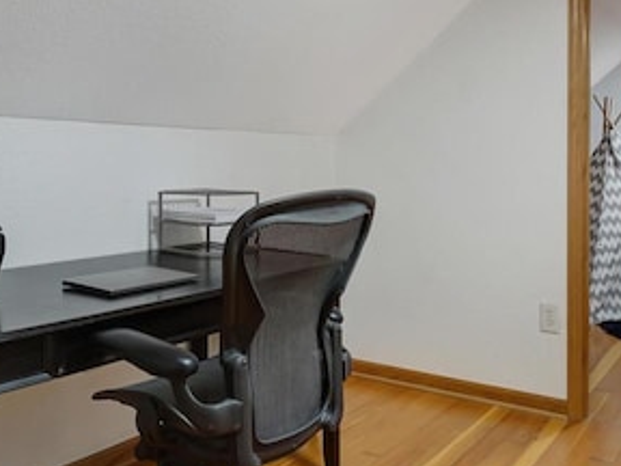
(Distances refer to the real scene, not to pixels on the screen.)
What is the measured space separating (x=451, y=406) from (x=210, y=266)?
57.5 inches

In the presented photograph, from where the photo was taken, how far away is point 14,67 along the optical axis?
1887 millimetres

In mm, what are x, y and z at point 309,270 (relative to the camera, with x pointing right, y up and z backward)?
(2, -83, -1626)

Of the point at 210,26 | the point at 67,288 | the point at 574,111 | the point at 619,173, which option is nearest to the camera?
the point at 67,288

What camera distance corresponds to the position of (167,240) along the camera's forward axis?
2.50m

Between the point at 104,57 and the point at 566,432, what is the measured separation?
2.24 m

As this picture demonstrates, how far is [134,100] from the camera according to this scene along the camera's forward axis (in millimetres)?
2290

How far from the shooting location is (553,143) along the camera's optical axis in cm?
284

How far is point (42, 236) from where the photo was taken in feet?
7.06

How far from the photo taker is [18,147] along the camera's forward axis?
2.07 metres

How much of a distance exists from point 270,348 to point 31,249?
37.3 inches

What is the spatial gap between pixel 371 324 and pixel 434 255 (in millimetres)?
504

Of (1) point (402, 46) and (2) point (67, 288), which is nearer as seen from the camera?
(2) point (67, 288)

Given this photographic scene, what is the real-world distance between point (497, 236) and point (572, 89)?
2.35ft

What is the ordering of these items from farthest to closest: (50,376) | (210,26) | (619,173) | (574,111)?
(619,173) → (574,111) → (210,26) → (50,376)

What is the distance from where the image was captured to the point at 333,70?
9.39ft

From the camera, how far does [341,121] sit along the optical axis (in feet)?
11.1

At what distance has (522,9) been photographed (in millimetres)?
2861

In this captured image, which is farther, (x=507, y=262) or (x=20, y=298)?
(x=507, y=262)

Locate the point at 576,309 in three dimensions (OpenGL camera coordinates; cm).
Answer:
(112, -31, -286)

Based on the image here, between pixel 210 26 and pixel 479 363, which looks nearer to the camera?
pixel 210 26

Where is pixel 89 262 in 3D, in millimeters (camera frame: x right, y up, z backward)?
(-695, -83, -2243)

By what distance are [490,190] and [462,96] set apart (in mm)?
452
